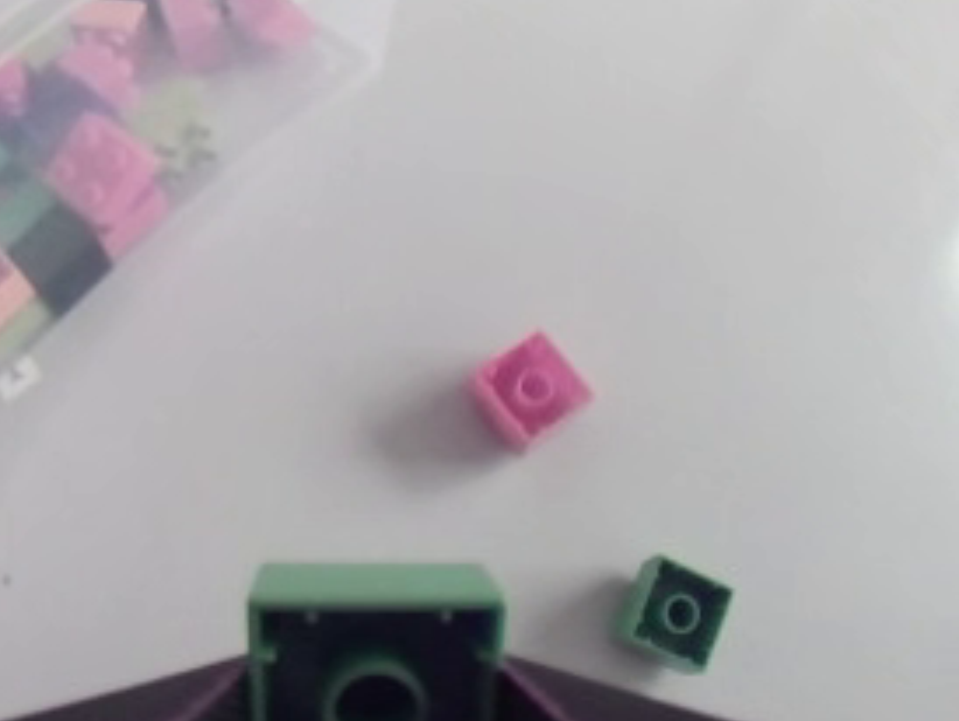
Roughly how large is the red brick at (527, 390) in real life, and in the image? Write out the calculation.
True span ≈ 3.1 cm
Edge pixels: (500, 354), (552, 424)
Apparent span = √((552 − 500)² + (424 − 354)²) = 87 px
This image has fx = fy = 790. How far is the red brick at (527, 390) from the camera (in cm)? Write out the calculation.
Depth = focal length × true span / apparent span = 790 × 3.1 / 87 = 28.1 cm
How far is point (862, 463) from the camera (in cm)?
28.8
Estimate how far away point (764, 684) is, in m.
0.26
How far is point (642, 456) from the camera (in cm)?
28.8
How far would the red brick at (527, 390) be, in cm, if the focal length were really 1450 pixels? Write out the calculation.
Depth = focal length × true span / apparent span = 1450 × 3.1 / 87 = 51.7 cm
